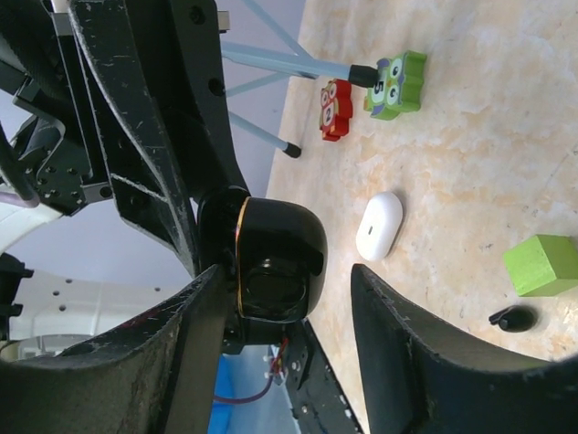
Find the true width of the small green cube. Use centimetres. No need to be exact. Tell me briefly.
Just about 3 cm.

